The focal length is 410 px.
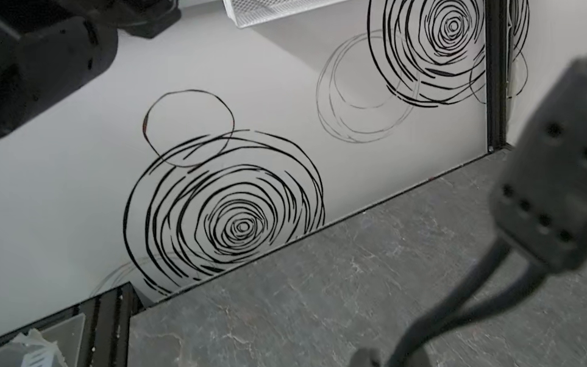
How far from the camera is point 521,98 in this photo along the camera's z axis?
745 mm

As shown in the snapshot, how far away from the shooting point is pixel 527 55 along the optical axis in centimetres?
68.9

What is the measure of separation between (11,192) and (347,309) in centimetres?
47.0

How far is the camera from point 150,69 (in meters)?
0.61

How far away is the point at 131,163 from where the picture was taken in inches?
26.23

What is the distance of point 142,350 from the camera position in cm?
63.1

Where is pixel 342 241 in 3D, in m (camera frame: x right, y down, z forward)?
(0.086, 0.087, 0.686)

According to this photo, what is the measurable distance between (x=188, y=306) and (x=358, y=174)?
13.41 inches

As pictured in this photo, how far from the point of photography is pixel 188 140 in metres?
0.67

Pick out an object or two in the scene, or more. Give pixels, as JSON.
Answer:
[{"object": "cable", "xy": [446, 314]}]

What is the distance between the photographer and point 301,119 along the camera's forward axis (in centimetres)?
70.1

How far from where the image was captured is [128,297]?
2.400 ft

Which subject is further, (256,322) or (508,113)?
(508,113)

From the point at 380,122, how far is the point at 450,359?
402 millimetres

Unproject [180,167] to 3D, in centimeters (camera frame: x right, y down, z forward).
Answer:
(-16.3, -2.7, 68.7)

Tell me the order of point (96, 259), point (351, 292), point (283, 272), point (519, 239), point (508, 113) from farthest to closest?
point (508, 113) → point (96, 259) → point (283, 272) → point (351, 292) → point (519, 239)

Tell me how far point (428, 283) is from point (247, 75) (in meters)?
0.40

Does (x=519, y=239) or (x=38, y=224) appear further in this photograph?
(x=38, y=224)
